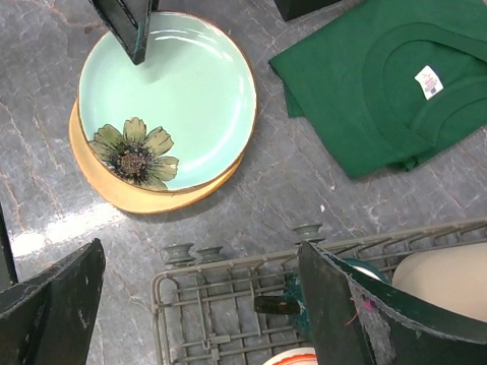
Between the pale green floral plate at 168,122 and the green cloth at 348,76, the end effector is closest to the pale green floral plate.
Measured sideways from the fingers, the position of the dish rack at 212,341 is 10 mm to the right.
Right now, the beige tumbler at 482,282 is 272 mm from the gripper tips.
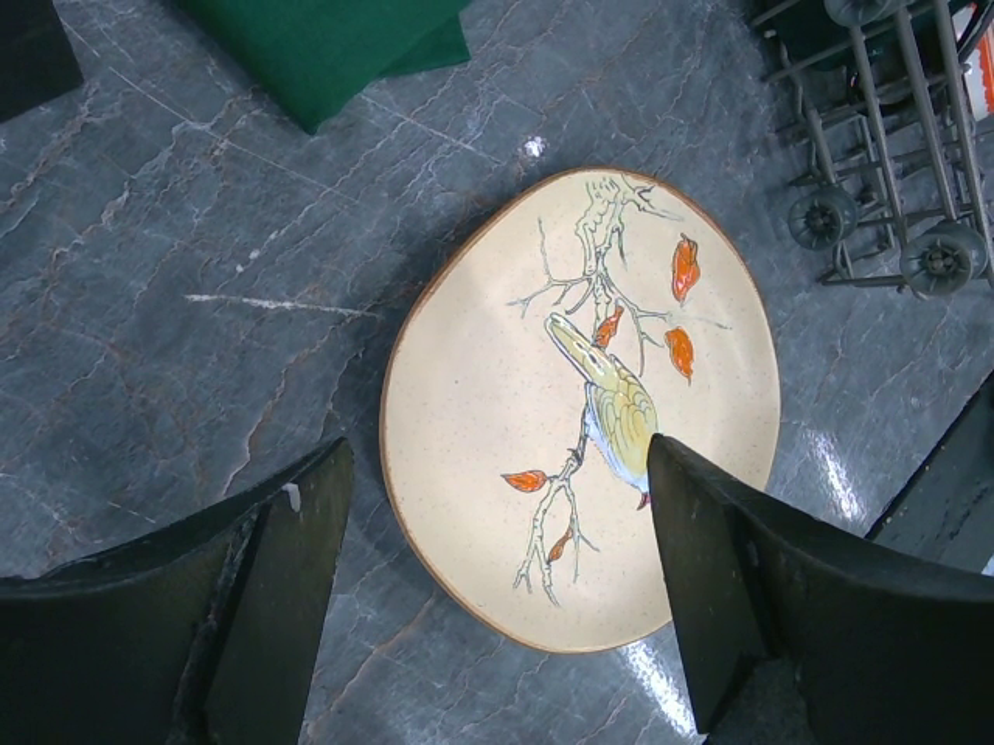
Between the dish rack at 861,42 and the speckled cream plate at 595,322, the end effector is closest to the speckled cream plate.
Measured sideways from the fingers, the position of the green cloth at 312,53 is 63 mm to the left.
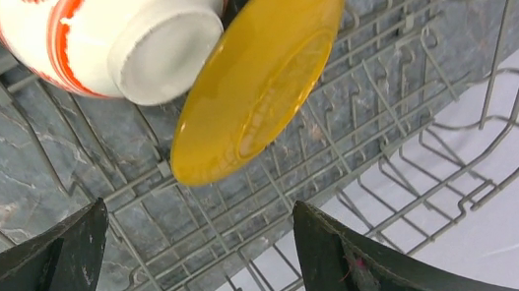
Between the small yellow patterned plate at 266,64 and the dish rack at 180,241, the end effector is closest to the small yellow patterned plate.
